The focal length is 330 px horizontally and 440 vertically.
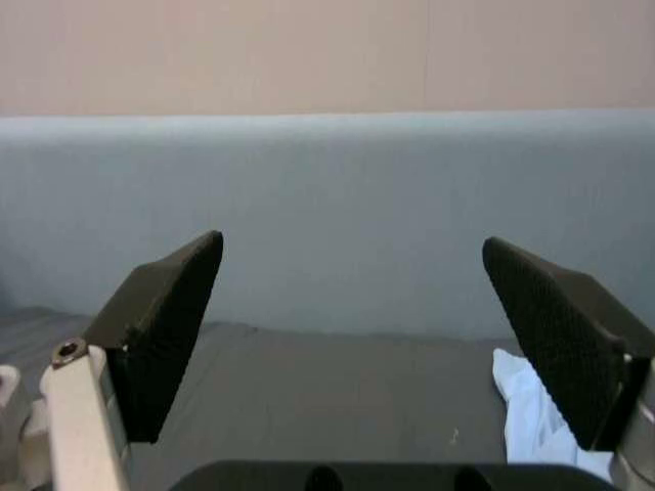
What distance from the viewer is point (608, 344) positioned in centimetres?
7.6

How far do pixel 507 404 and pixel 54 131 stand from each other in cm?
102.8

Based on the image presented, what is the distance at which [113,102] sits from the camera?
0.849 metres

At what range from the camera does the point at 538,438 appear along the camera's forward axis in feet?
1.388

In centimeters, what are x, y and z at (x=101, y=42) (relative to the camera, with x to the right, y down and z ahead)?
(-55.2, -38.3, 81.4)

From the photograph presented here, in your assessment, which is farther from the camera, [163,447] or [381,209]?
[381,209]

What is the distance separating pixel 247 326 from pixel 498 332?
567mm

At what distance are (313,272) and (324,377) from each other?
0.207 meters

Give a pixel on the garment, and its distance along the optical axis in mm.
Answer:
(532, 421), 444 mm

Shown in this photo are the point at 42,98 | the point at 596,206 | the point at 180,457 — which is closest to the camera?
the point at 180,457

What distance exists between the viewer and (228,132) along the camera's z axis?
0.733 m

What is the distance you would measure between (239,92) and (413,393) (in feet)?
2.120

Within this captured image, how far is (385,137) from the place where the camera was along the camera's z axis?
698 mm

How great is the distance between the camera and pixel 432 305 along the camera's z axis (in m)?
0.742

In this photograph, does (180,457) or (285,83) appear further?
(285,83)

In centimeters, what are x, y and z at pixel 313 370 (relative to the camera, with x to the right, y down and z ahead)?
(-2.1, 17.1, 61.9)

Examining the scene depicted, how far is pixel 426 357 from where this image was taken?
0.667m

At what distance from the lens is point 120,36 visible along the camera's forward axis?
2.648 feet
